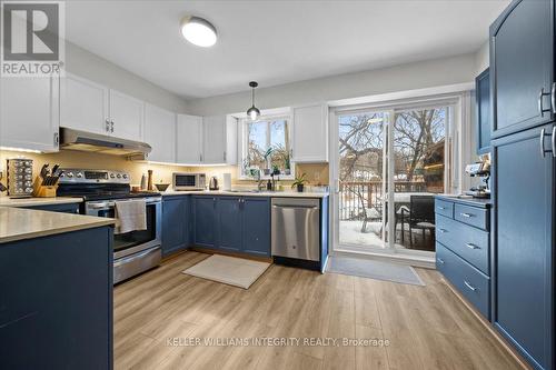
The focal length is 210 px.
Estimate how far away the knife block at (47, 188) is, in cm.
203.2
